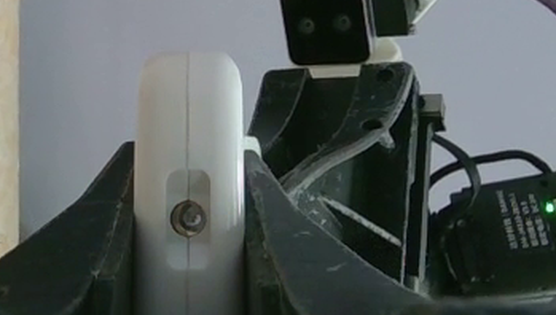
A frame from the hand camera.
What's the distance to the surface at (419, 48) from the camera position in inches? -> 33.9 in
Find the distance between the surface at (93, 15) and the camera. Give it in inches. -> 32.9 in
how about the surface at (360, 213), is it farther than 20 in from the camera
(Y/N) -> N
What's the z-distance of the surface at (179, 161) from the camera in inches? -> 4.2 in
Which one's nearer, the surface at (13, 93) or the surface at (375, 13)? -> The surface at (375, 13)
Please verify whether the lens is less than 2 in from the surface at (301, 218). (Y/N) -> N
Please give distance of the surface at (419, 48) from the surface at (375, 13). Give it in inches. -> 21.7 in
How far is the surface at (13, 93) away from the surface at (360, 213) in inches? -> 24.2 in
